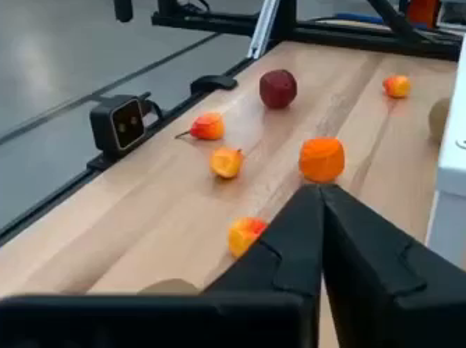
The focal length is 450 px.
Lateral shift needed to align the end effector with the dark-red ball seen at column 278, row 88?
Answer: left 0.5 centimetres
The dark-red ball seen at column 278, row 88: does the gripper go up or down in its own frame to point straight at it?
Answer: down
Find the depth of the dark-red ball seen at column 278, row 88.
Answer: 54.3 centimetres
